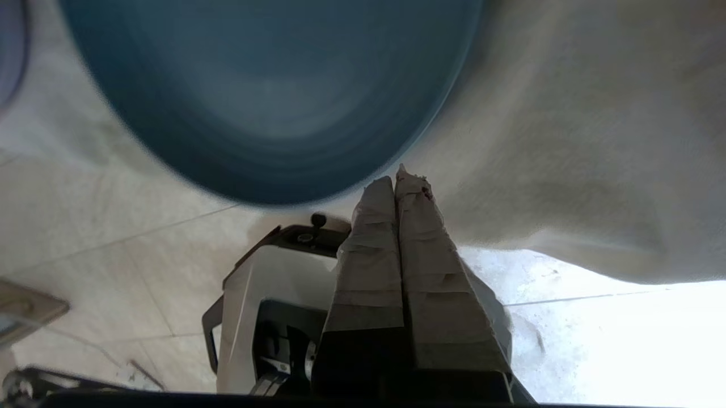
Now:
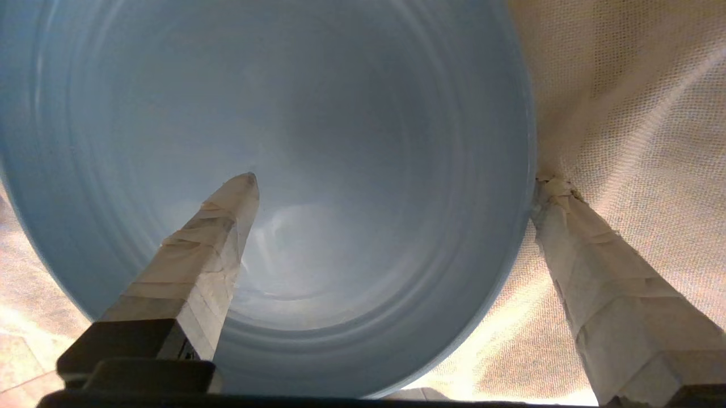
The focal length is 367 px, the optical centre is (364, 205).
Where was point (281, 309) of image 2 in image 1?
[270, 130]
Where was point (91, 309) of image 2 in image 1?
[116, 105]
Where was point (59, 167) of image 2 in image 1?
out of view
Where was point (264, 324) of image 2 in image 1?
[255, 142]
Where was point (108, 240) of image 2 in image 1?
[134, 51]
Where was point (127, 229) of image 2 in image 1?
[151, 44]
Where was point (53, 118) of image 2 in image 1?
out of view
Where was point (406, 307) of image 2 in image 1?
[372, 128]
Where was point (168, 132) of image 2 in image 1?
out of view
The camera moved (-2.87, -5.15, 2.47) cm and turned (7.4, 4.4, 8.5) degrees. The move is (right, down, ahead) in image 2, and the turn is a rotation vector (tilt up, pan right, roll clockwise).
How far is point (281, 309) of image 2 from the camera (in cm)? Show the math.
In image 1: (270, 130)
Lens distortion: small
Corrected for the turn = (270, 130) rotated by (-7.4, -4.4, -8.5) degrees = (234, 194)
Disparity in y = 194 - 309 = -115 px
Pixels from centre = 194 - 205 = -11 px
Depth = (focal length * move down - pixels from centre * move ahead) / disparity = (367 * (-5.15) - (-11) * 2.47) / (-115) = (-1890.05 - (-27.17)) / (-115) = -1862.88 / (-115) = 16.2 cm
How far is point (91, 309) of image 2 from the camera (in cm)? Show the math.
In image 1: (116, 105)
Lens distortion: small
Corrected for the turn = (116, 105) rotated by (-7.4, -4.4, -8.5) degrees = (69, 191)
Disparity in y = 191 - 309 = -118 px
Pixels from centre = 191 - 205 = -14 px
Depth = (focal length * move down - pixels from centre * move ahead) / disparity = (367 * (-5.15) - (-14) * 2.47) / (-118) = (-1890.05 - (-34.58)) / (-118) = -1855.47 / (-118) = 15.7 cm
